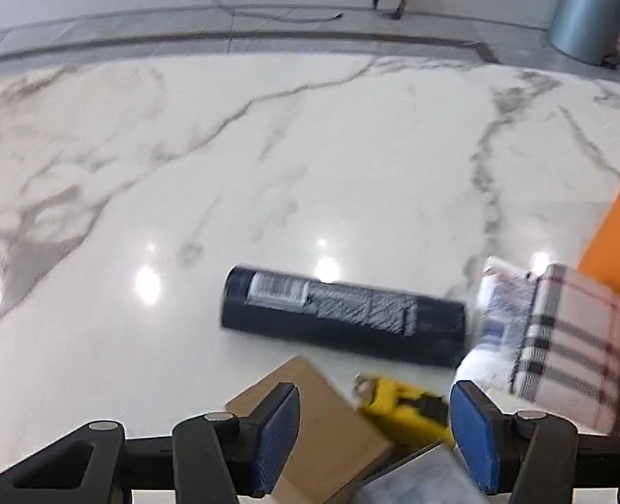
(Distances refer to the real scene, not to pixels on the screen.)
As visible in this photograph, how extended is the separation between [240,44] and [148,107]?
1.03 m

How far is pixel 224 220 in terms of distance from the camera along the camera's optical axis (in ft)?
1.18

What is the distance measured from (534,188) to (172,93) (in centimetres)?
33.1

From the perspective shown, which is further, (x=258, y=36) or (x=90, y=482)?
(x=258, y=36)

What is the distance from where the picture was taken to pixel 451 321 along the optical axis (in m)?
0.28

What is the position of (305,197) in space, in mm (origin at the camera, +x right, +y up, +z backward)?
(-4, 39, -378)

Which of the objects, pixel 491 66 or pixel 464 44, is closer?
pixel 491 66

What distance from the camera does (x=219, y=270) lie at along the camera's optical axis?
0.33 meters

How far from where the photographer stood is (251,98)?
46.4cm

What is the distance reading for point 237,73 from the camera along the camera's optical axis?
493 mm

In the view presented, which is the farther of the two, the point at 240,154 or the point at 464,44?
the point at 464,44

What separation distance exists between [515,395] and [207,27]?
146.9cm

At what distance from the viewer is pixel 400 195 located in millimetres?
386

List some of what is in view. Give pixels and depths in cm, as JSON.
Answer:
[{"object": "marble table", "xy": [203, 178], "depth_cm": 38.7}, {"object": "dark cylindrical can", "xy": [345, 316], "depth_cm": 27.6}]

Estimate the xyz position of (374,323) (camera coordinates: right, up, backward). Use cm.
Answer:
(3.3, -3.7, -27.5)

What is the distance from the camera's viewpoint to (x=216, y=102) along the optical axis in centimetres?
45.7

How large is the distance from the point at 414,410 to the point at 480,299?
0.12 m

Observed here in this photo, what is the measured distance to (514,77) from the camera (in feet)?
1.75
